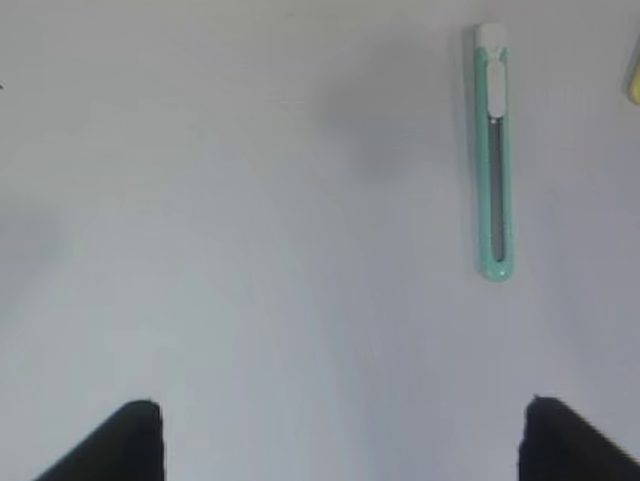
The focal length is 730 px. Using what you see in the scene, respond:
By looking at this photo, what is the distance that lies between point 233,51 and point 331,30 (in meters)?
0.050

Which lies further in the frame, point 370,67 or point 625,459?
point 370,67

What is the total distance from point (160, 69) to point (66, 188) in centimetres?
7.3

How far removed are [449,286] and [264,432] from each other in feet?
0.374

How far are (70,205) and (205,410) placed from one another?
11.5 centimetres

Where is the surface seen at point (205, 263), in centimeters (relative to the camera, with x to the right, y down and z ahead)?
(-5.5, 1.1, 35.2)

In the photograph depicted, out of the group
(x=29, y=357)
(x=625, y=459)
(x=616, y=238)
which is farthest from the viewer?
(x=616, y=238)

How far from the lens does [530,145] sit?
37.2 centimetres

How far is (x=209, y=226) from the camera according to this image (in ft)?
1.162

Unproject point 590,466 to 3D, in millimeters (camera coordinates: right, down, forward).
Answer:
(34, 29, 93)

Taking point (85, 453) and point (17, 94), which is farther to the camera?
point (17, 94)

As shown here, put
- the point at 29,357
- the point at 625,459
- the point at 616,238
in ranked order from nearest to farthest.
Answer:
the point at 625,459 → the point at 29,357 → the point at 616,238

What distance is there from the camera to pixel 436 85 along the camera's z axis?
0.372m

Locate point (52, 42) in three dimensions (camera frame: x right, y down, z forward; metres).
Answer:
(-0.128, -0.095, 0.359)

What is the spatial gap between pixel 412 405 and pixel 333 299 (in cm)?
6.4

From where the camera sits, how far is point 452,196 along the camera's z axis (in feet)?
1.198

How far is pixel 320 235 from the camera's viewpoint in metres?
0.358

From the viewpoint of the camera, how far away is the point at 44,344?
34.2cm

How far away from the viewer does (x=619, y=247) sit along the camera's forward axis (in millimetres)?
369

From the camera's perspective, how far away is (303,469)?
0.344 meters

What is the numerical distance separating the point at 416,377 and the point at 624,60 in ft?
0.641

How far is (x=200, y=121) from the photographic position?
0.360m
